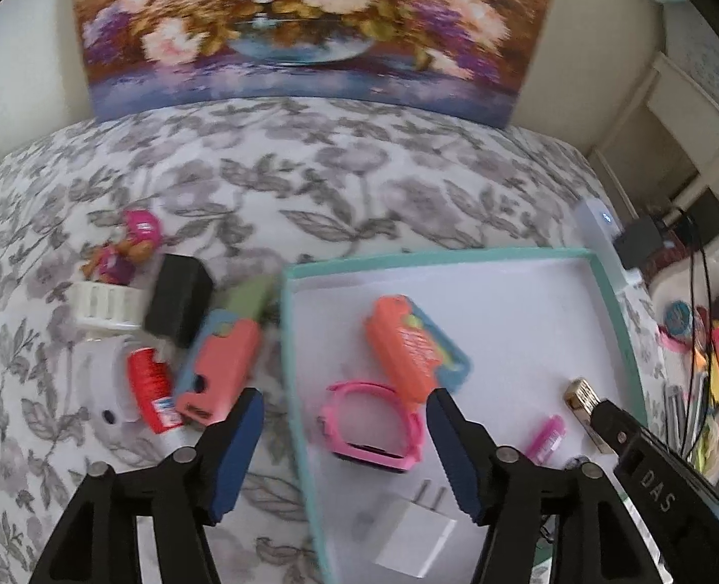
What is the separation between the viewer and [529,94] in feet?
1.239

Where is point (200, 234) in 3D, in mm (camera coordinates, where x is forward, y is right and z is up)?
(226, -128, 49)

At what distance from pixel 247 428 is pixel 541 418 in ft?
0.702

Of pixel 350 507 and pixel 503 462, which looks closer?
pixel 503 462

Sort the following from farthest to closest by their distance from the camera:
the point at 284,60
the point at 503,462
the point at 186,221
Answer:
the point at 284,60 > the point at 186,221 > the point at 503,462

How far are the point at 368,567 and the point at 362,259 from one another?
0.201 meters

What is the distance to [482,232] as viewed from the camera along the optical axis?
26.8 centimetres

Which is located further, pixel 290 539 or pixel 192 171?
pixel 192 171

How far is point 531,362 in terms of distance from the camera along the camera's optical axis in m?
0.216

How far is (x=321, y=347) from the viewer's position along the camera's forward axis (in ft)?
0.653

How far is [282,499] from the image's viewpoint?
15.5 centimetres

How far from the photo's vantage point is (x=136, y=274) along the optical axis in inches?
8.01

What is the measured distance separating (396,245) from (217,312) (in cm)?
14.3

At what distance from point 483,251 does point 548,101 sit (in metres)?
0.405

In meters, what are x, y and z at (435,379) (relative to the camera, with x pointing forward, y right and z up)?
(0.167, 0.043, -0.049)

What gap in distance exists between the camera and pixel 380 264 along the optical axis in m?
0.207

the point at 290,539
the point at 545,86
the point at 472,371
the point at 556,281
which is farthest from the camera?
the point at 545,86

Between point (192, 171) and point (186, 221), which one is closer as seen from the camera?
point (186, 221)

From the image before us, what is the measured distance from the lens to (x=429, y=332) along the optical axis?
0.192 metres

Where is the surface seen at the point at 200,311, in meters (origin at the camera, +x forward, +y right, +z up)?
(0.187, -0.105, -0.012)

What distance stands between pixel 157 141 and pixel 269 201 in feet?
0.614

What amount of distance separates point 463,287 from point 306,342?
12.6 cm

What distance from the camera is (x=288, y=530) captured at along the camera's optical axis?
14.6cm
